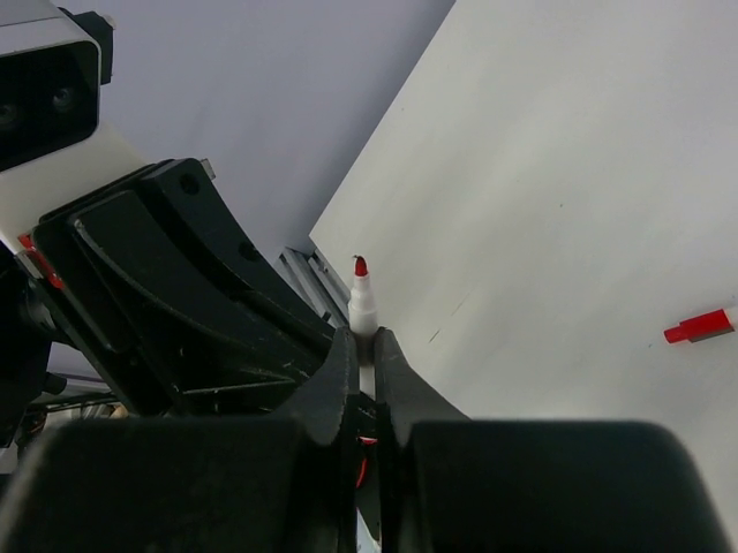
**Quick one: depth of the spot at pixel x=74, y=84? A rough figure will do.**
The spot at pixel x=74, y=84 sits about 144 mm away.

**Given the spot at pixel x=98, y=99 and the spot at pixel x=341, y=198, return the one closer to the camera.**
The spot at pixel x=98, y=99 is nearer the lens.

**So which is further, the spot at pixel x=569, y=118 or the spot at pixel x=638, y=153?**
The spot at pixel x=569, y=118 is farther.

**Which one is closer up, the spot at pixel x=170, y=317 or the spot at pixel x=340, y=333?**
It looks like the spot at pixel x=340, y=333 is nearer.

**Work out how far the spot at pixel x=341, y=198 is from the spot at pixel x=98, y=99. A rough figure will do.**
454 mm

